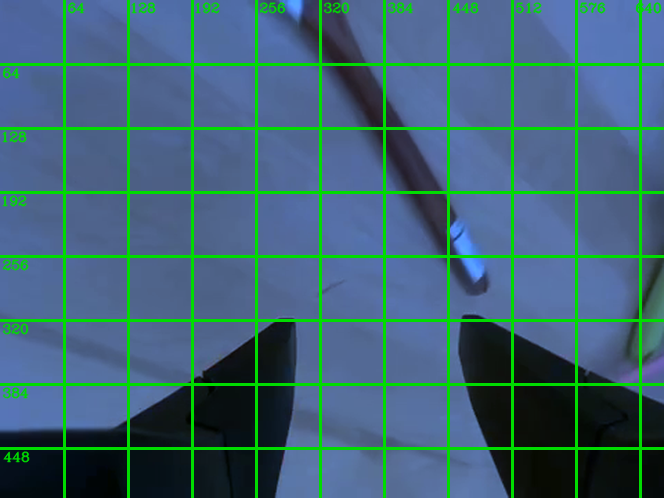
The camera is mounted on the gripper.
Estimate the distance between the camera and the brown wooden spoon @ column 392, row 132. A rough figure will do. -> About 16 cm
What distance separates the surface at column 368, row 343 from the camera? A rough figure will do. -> About 20 cm
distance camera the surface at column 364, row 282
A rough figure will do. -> About 19 cm
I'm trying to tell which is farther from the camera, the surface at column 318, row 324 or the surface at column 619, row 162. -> The surface at column 619, row 162
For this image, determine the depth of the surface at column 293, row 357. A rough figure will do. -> About 10 cm
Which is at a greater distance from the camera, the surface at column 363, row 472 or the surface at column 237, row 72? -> The surface at column 363, row 472
